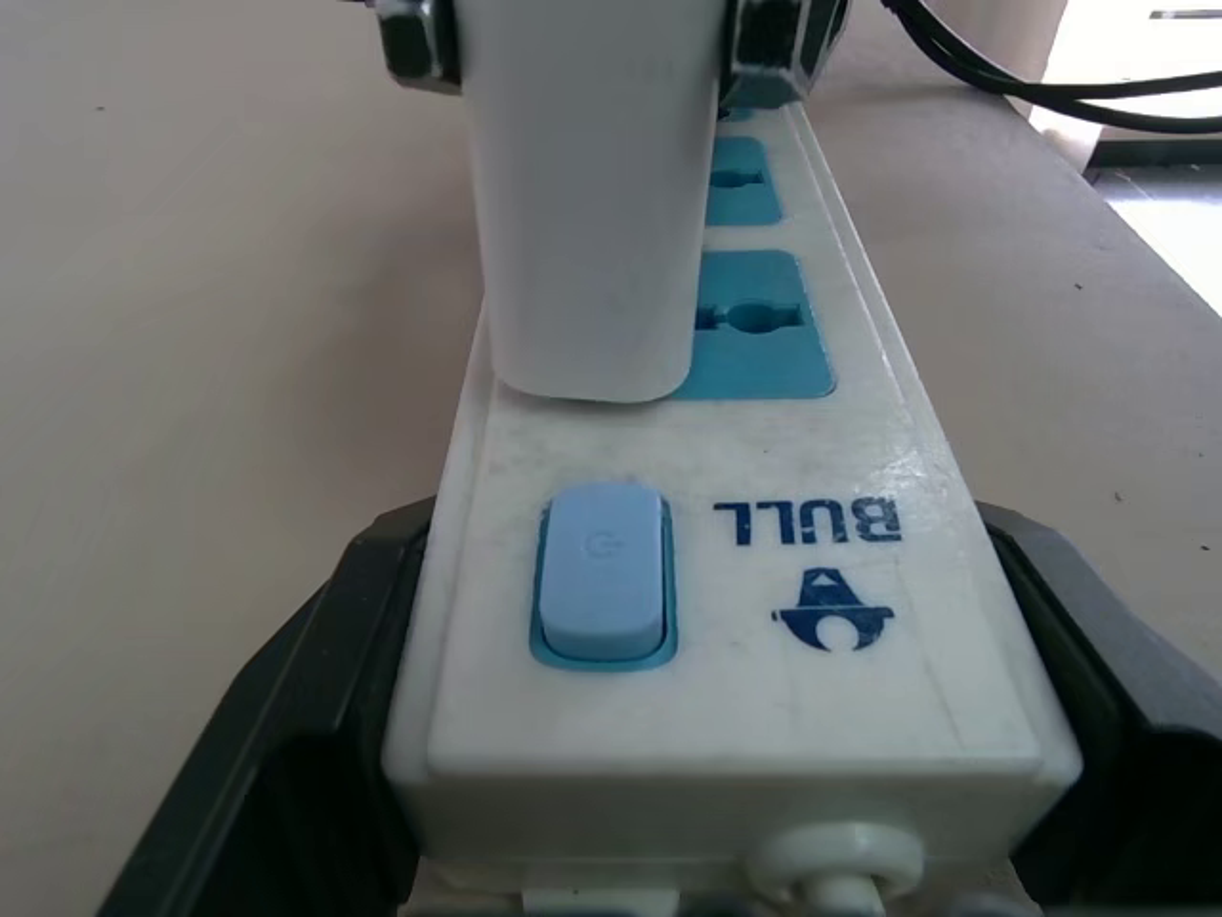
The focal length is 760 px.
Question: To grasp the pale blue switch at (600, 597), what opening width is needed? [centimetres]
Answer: I'd put it at 1.1 centimetres.

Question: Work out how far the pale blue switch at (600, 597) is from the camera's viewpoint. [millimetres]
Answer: It's about 66 millimetres away.

